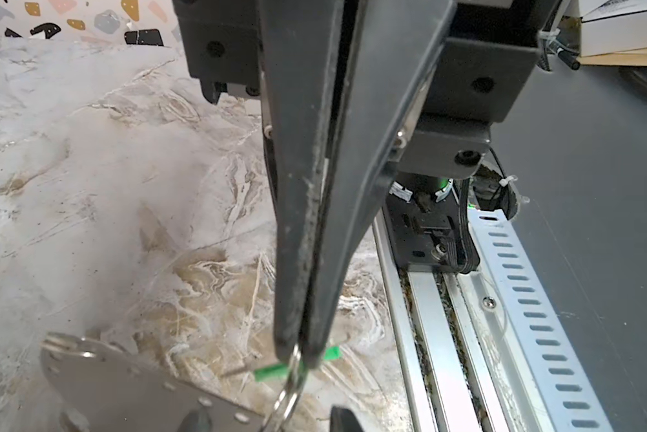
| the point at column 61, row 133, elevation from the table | 0.0 inches |
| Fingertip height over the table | 7.3 inches |
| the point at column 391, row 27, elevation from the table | 9.7 inches |
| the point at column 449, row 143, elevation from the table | 8.1 inches |
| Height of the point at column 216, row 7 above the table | 9.4 inches |
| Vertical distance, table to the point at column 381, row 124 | 9.2 inches |
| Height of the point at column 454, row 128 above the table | 8.3 inches |
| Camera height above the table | 11.3 inches |
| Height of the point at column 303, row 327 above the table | 8.2 inches |
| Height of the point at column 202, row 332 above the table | 0.0 inches |
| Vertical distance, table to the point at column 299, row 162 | 9.0 inches |
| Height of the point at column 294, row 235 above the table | 8.7 inches |
